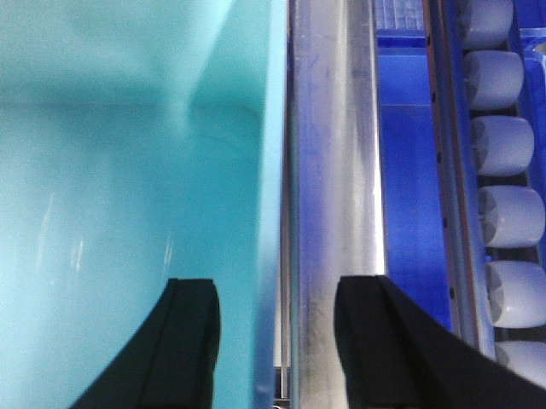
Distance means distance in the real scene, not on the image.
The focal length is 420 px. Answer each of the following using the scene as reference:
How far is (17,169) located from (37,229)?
0.115 feet

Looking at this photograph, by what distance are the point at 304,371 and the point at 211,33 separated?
0.161 meters

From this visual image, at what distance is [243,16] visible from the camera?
185 mm

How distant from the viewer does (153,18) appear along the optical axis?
0.632 feet

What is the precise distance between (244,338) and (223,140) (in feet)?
0.347

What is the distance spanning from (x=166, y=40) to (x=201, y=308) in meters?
0.146

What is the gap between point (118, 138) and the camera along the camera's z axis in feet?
0.726

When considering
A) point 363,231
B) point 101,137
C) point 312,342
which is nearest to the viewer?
point 363,231

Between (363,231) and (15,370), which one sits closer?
(363,231)

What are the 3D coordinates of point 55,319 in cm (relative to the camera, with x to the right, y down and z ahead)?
(-10.1, 6.1, 20.3)

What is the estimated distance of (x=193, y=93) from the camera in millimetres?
223

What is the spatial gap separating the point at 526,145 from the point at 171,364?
191 millimetres

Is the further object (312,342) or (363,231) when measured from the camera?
(312,342)

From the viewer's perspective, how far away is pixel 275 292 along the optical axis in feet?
0.392

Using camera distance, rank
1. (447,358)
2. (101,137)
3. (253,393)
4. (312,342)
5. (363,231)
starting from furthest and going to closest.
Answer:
(101,137) → (312,342) → (363,231) → (253,393) → (447,358)

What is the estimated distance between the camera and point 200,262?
0.676 ft

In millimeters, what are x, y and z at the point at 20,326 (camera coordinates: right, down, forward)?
(-117, 63, 201)

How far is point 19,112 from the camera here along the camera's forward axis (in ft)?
0.751

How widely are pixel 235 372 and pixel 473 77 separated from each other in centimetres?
19.3

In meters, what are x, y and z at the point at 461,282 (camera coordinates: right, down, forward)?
(0.092, 0.043, 0.204)

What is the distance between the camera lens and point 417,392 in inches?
2.98

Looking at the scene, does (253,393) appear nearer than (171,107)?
Yes

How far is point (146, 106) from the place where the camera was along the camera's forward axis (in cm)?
22.5
